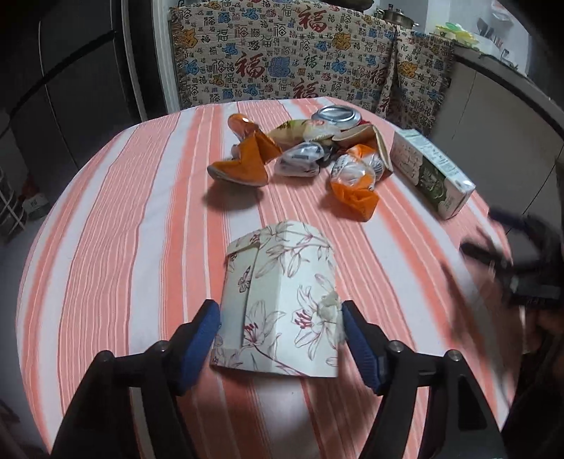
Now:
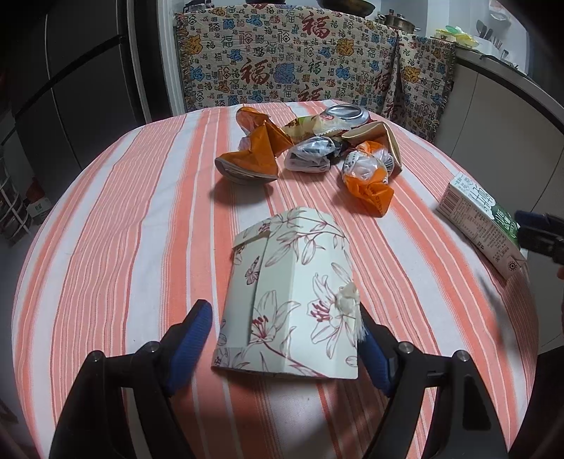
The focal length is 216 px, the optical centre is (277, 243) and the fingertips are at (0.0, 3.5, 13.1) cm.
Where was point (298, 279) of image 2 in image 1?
[284, 291]
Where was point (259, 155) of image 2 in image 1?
[249, 164]
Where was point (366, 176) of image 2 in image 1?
[352, 182]
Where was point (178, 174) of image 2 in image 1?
[172, 177]
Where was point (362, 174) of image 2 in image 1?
[348, 181]
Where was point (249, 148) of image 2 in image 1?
[238, 158]
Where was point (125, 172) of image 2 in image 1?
[121, 174]
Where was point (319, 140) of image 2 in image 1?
[308, 146]
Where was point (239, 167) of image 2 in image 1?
[229, 176]
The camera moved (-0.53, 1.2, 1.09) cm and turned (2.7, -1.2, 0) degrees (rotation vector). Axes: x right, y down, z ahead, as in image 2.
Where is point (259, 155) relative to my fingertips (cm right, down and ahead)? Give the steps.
In image 1: (249, 164)
Lens distortion: small
With the camera's turn undone = (249, 164) rotated by (-2.7, 1.2, 0) degrees = (254, 176)
Disparity in y = 176 - 155 = 21 px
Pixels from centre = 176 - 243 = -67 px
Depth = (focal length × move down - pixels from centre × move ahead) / disparity = (216 × 1.2 - (-67) × 1.09) / 21 = (259.2 - (-73.03)) / 21 = 332.23 / 21 = 15.8 cm
Right of the camera ≈ -1.4 cm
Down from the camera ≈ -6.8 cm
From the fingertips = (right, down, depth) - fingertips = (-1.4, -6.8, 15.8) - (0.0, 3.5, 13.1) = (-1.4, -10.3, 2.7) cm
Between the fingers? no
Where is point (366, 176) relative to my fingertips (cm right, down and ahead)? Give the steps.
In image 1: (352, 182)
Lens distortion: too large to triangulate
Depth by eye ≈ 15.9 cm
Right of the camera ≈ 7.3 cm
Down from the camera ≈ -5.4 cm
From the fingertips = (right, down, depth) - fingertips = (7.3, -5.4, 15.9) - (0.0, 3.5, 13.1) = (7.3, -8.9, 2.8) cm
Between the fingers? no
